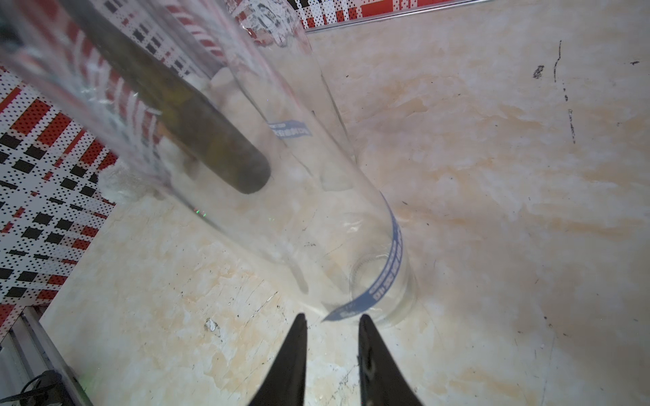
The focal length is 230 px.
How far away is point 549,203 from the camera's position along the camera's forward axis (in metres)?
0.221

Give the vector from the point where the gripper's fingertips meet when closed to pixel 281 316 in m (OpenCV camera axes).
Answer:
(-0.056, 0.081, 0.178)

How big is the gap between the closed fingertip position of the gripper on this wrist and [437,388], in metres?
0.173

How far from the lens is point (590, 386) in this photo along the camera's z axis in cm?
16.7

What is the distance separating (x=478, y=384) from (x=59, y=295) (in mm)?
727

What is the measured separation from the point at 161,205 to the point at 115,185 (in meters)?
0.080

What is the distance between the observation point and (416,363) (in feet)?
0.687

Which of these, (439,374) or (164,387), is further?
(164,387)

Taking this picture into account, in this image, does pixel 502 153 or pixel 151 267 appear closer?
pixel 502 153

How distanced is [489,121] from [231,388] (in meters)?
0.424

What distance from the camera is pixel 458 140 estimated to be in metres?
0.282

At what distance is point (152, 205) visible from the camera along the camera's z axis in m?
0.467

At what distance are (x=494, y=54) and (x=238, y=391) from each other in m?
0.512

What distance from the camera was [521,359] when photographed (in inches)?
7.33

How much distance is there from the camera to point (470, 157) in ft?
0.878

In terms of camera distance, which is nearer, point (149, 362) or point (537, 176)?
point (537, 176)

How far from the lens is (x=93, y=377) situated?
342 millimetres

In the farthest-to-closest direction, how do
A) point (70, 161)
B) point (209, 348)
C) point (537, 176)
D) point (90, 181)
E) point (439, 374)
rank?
point (90, 181)
point (70, 161)
point (209, 348)
point (537, 176)
point (439, 374)

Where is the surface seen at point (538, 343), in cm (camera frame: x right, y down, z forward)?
(17.3, 11.0, 18.6)

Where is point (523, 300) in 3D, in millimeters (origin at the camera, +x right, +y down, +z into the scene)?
(173, 83, 200)

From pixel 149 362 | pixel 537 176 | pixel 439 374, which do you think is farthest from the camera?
pixel 149 362

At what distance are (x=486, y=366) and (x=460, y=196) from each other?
14.9 centimetres

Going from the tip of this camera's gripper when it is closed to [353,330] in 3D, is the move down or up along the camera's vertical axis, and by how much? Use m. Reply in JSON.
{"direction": "down", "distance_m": 0.077}

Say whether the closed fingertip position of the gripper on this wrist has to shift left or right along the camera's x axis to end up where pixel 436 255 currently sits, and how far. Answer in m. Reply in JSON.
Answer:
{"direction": "right", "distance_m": 0.114}

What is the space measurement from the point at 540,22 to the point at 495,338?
0.380 m

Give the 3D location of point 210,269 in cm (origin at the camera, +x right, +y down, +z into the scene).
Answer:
(-17.6, 9.8, 34.3)

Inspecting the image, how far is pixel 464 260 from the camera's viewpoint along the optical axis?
229 millimetres
